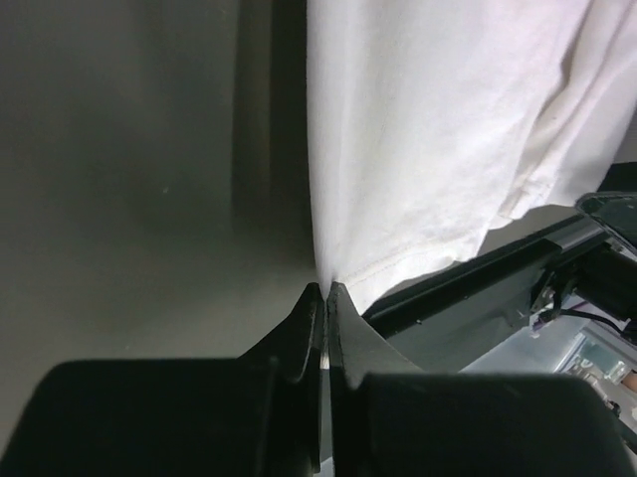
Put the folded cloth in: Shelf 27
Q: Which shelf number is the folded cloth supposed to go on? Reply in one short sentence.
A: The folded cloth should go on shelf 27.
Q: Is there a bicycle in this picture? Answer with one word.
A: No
Q: If I'm looking through this camera, how far away is the point near <428, 129>? No need to be exact. Spell it out.
A: Sixteen centimetres.
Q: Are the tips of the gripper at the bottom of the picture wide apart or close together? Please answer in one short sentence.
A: The gripper tips are close together.
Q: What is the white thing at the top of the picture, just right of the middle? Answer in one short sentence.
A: It is a piece of white cloth.
Q: Length of the straight line joining the point near <428, 129> and the spot at <204, 78>? No need to be exact. Spell it out.
A: Ten centimetres.
